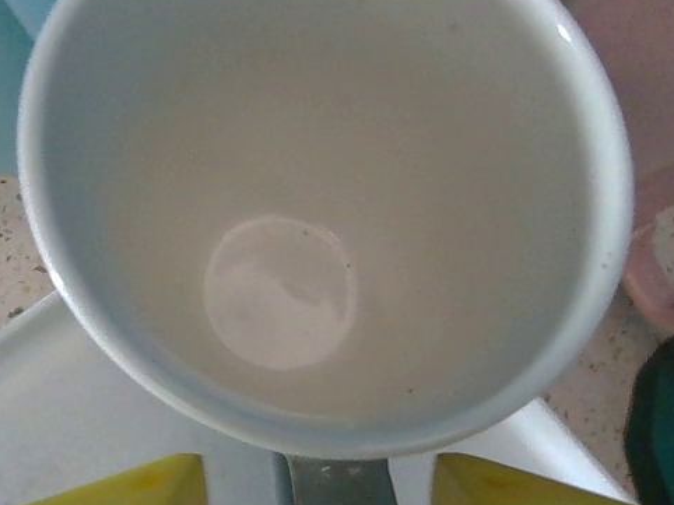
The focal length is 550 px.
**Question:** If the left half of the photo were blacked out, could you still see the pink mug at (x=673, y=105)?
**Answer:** yes

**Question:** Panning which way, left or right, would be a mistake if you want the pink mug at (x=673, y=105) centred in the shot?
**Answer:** left

